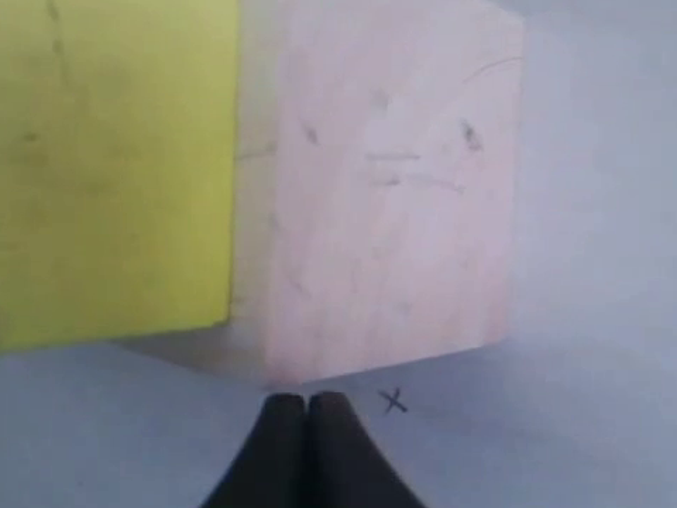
Compute the norm of the vector from point [315, 409] to point [509, 31]. Use millimetres. Answer in JSON. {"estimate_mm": 102}
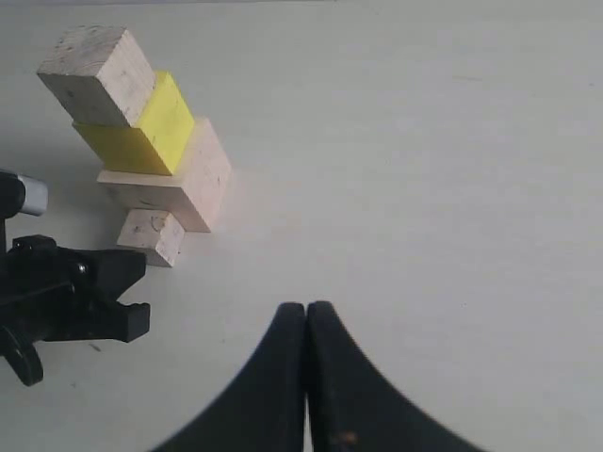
Compute the norm of the vector from point [80, 120] to point [338, 258]. Use millimetres. Answer in JSON. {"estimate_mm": 234}
